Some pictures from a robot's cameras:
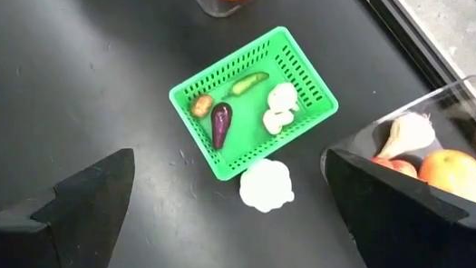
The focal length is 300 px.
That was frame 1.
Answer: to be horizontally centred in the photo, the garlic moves left.
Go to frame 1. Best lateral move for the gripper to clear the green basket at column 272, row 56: left.
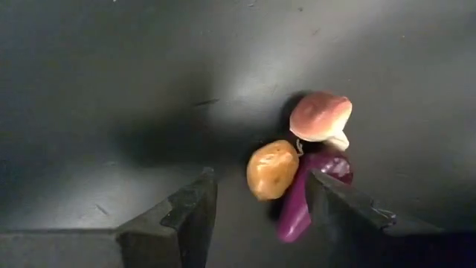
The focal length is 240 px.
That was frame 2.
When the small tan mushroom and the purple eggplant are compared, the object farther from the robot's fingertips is the purple eggplant.
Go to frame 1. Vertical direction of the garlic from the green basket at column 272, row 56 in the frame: down
